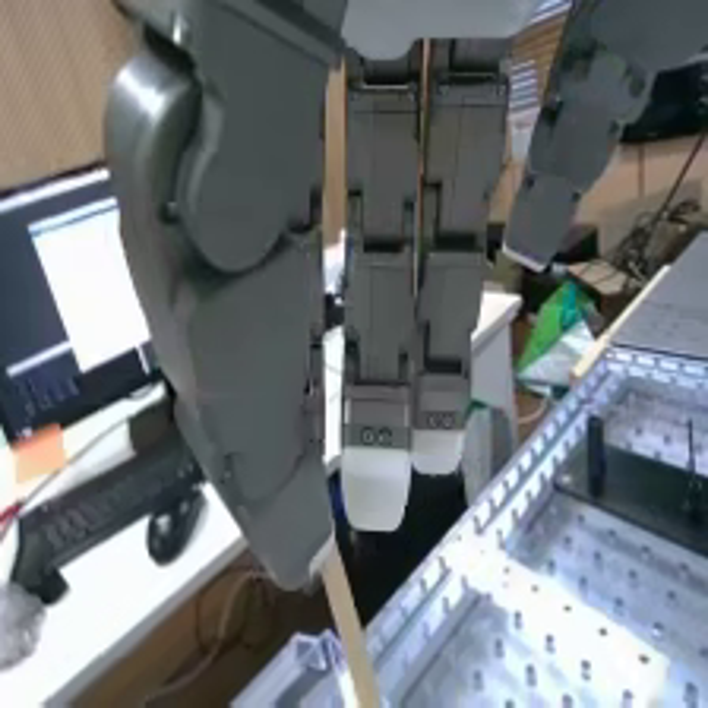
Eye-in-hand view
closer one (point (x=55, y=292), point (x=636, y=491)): Point (x=636, y=491)
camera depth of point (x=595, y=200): 268.9 cm
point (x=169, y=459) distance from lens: 74.5 cm
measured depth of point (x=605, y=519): 37.6 cm
